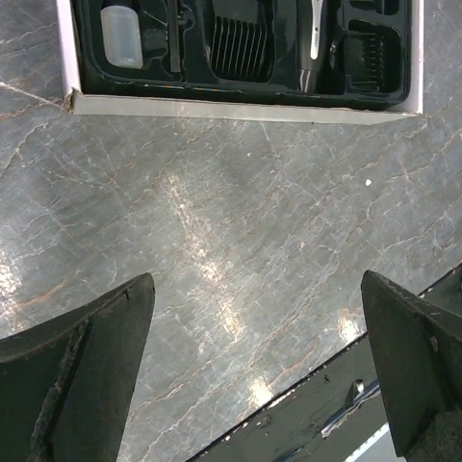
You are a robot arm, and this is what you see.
end effector to the white box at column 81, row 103 axial: 12.1cm
estimated depth of the black moulded tray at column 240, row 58: 24.7cm
the white box left or right of hand: left
